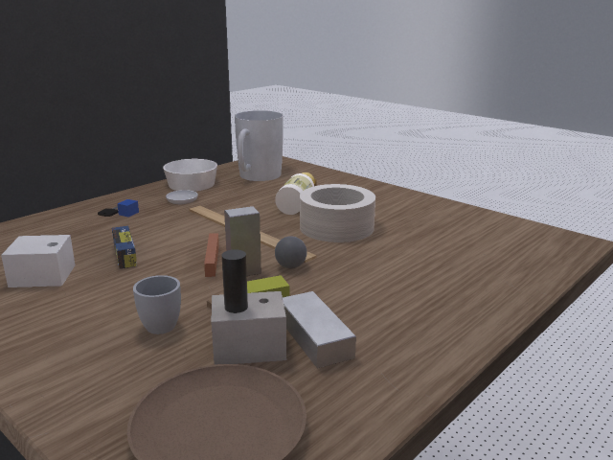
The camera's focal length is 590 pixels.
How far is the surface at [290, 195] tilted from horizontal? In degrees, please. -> 90
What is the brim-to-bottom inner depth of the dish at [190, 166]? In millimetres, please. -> 28
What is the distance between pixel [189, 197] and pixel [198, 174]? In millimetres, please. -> 47
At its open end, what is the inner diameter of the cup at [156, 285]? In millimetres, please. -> 40
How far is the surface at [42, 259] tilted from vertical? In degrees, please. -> 1
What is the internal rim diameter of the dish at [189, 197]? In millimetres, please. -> 48
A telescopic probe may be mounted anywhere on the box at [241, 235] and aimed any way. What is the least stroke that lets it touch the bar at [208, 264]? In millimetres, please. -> 14
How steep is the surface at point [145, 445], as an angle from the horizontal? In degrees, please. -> 26
